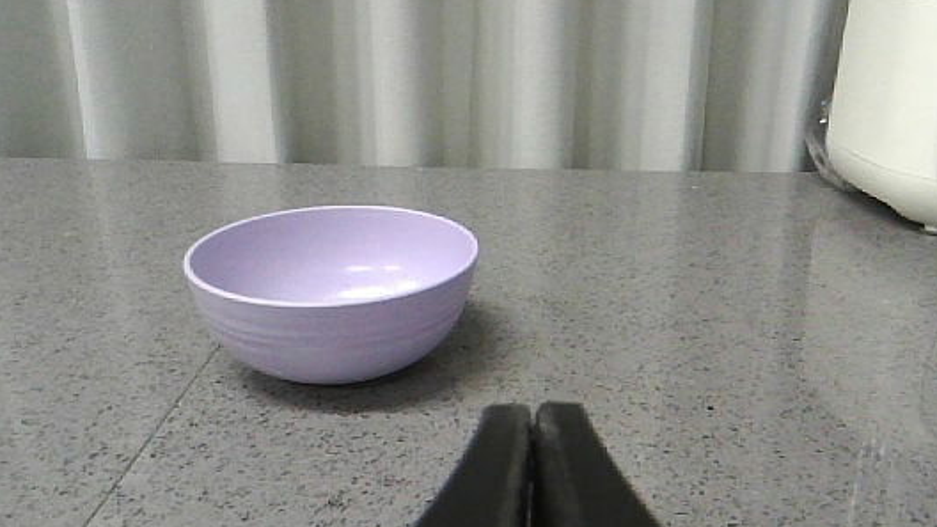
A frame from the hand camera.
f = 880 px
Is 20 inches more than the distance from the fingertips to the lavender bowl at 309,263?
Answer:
Yes
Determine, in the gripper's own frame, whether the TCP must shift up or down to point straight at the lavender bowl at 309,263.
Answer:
Down
